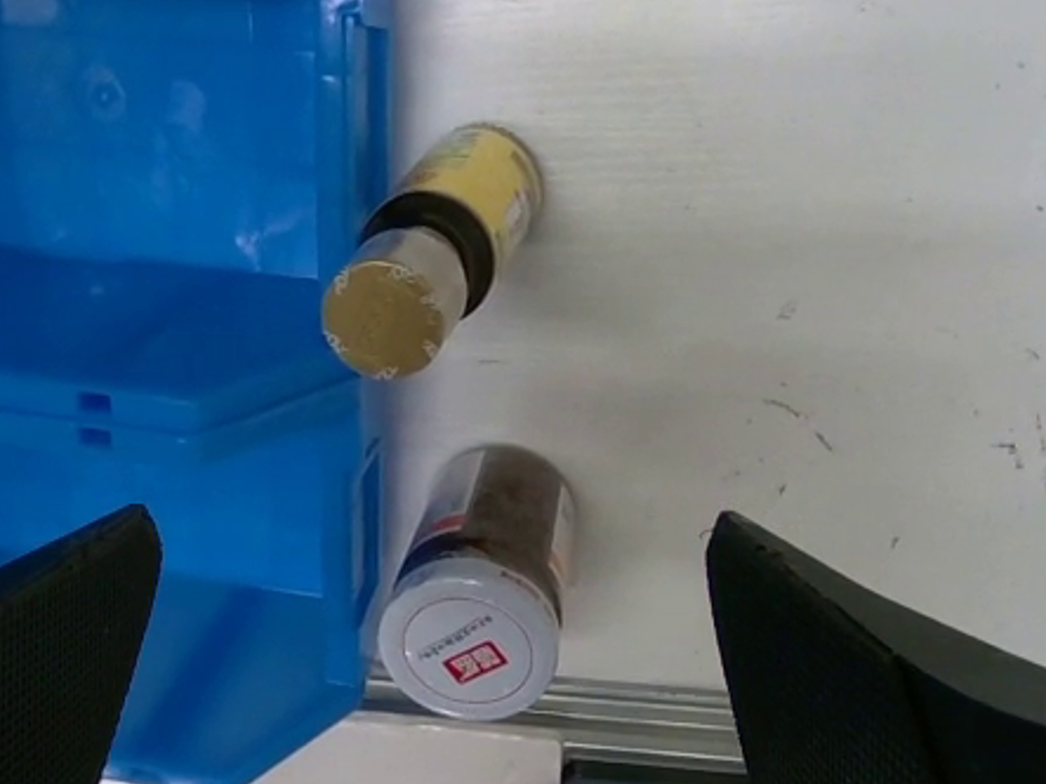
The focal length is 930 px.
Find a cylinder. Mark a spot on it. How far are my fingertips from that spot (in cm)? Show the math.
Where the fingertips would meet: pixel (430, 526), depth ≈ 14.9 cm
Cylinder: pixel (472, 620), depth ≈ 30.4 cm
Ahead = object depth - fingertip depth = 30.4 - 14.9 = 15.5 cm
Right of the fingertips ≈ 0.7 cm
Down from the fingertips ≈ 4.8 cm
Total distance = √(ahead² + right² + down²) = √(15.5² + 0.7² + 4.8²) = 16.2 cm
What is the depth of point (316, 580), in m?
0.42
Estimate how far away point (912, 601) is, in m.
0.38
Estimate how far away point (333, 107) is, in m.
0.28
